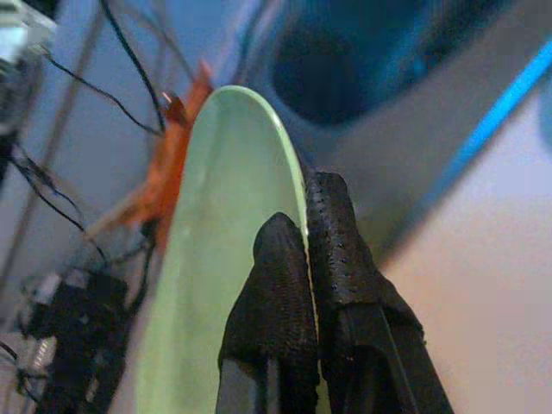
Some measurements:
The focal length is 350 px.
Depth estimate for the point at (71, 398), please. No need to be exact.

The camera is 0.43 metres from the point at (71, 398).

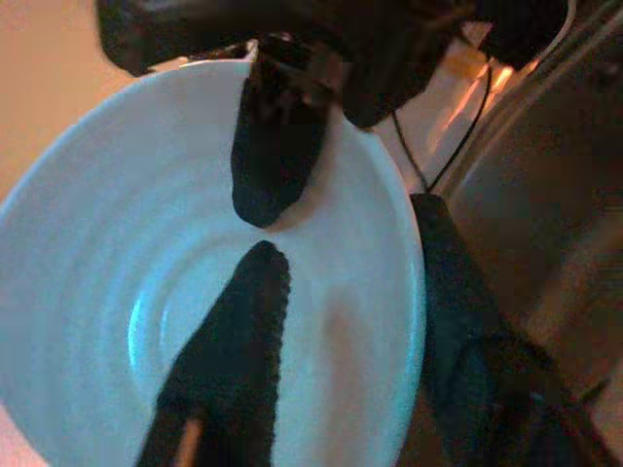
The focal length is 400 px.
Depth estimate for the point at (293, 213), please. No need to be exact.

The camera is 0.14 metres from the point at (293, 213).

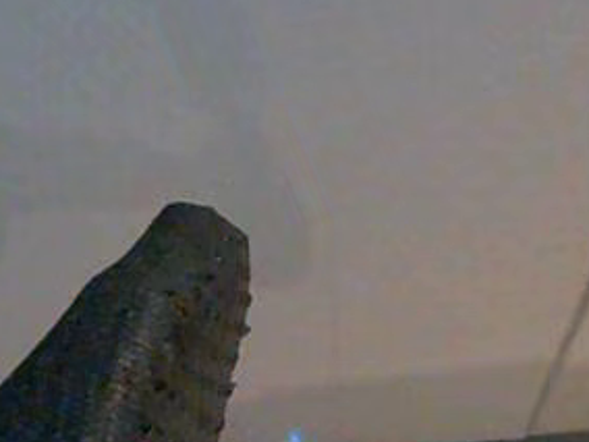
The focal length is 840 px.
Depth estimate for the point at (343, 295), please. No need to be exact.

The camera is 0.41 metres from the point at (343, 295).

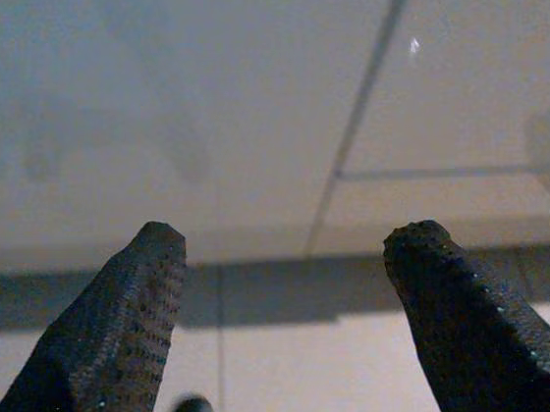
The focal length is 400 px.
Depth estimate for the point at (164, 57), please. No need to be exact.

The camera is 0.25 metres from the point at (164, 57).

